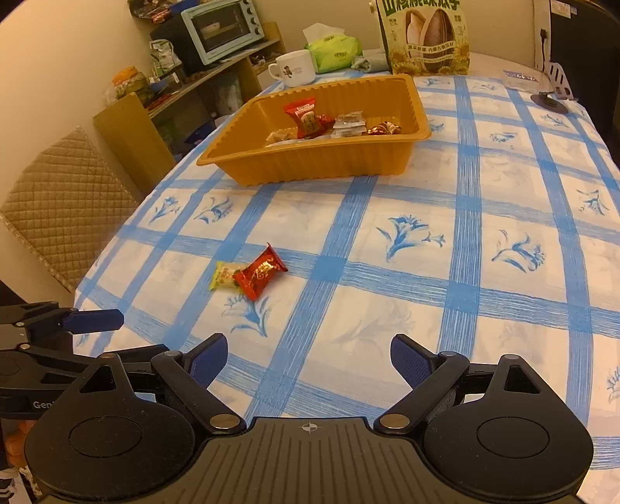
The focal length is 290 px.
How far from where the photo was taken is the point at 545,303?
18.3cm

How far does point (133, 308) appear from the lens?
0.302 metres

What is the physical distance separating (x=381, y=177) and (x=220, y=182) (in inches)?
9.32

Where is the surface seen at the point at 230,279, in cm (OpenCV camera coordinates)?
(-7.5, 1.0, 27.0)

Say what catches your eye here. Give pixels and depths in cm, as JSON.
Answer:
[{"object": "orange tray", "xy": [310, 163], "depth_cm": 31.9}, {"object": "sunflower seed bag", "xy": [426, 37], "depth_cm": 42.5}, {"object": "red packet", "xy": [305, 116], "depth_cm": 37.8}, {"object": "green tissue pack", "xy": [334, 50], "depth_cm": 59.5}, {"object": "white mug", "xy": [293, 67], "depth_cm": 55.7}, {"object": "yellow-and-white wrapped candy", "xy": [224, 276], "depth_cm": 27.5}]

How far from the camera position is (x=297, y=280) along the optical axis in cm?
26.4

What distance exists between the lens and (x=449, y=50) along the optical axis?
1.438 feet

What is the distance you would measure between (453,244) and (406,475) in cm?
23.9

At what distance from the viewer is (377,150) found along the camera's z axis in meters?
0.281

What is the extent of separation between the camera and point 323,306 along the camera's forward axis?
0.790 feet

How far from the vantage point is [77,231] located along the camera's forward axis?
774 millimetres

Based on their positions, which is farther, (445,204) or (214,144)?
(214,144)

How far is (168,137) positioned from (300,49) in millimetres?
808

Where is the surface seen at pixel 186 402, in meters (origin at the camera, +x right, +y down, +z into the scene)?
(-0.031, 0.034, 0.063)

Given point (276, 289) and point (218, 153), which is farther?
point (218, 153)

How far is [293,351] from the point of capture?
22.4cm

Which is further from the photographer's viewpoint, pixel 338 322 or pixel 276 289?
pixel 276 289

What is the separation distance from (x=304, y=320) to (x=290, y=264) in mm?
63
